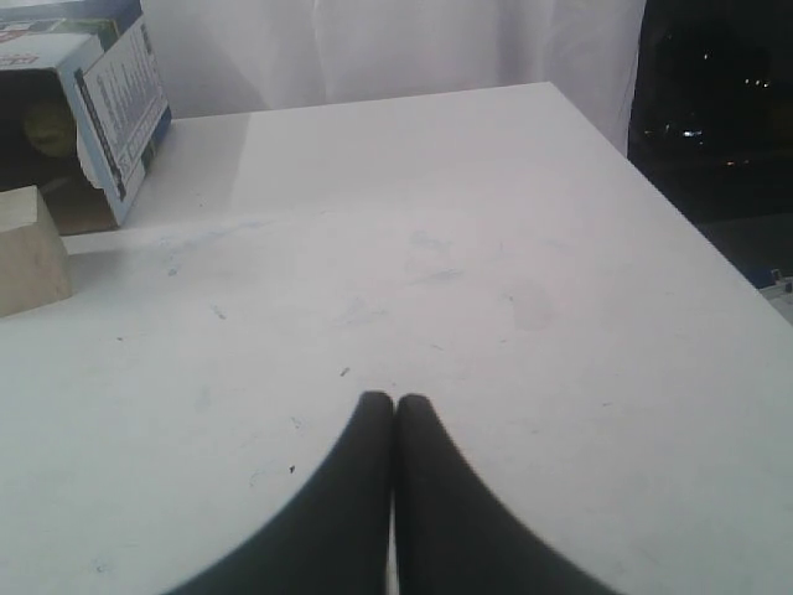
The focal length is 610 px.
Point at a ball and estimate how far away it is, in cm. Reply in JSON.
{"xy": [50, 124], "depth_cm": 45.4}
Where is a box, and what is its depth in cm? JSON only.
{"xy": [118, 87], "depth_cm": 54.7}
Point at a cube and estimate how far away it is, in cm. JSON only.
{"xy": [27, 252], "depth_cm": 42.1}
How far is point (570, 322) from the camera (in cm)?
38.8
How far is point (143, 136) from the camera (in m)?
0.603
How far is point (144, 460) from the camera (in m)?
0.327
